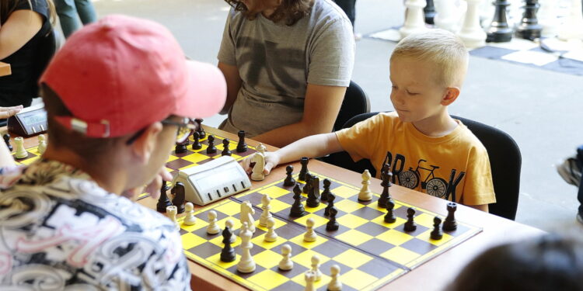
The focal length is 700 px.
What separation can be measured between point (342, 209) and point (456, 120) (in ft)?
2.09

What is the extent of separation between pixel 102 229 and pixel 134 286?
0.10 m

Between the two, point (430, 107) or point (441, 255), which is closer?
point (441, 255)

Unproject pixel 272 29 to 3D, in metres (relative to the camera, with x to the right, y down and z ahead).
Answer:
(-0.07, -0.41, 2.47)

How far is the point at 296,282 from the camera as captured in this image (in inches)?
54.6

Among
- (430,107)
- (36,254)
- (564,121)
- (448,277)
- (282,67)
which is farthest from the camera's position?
(564,121)

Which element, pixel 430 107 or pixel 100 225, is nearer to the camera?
pixel 100 225

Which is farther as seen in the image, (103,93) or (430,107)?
(430,107)

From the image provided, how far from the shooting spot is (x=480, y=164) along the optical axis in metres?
2.02

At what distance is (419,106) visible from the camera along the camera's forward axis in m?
2.07

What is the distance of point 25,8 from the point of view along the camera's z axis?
10.1ft

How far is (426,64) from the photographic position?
2.03 meters

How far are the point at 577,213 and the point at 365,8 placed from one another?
5357 millimetres

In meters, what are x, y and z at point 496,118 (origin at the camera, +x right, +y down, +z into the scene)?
(1.33, -0.18, 4.54)

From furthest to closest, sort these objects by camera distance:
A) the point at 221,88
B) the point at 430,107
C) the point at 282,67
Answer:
the point at 282,67
the point at 430,107
the point at 221,88

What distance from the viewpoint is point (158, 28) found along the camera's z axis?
3.45 ft

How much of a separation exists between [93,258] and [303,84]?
1561mm

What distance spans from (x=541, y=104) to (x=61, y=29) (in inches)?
163

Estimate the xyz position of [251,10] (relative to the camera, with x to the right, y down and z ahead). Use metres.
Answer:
(-0.14, -0.47, 2.40)

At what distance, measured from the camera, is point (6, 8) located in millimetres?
3066

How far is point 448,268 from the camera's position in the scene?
1449 mm

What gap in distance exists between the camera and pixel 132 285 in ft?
3.28

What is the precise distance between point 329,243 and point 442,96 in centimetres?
74
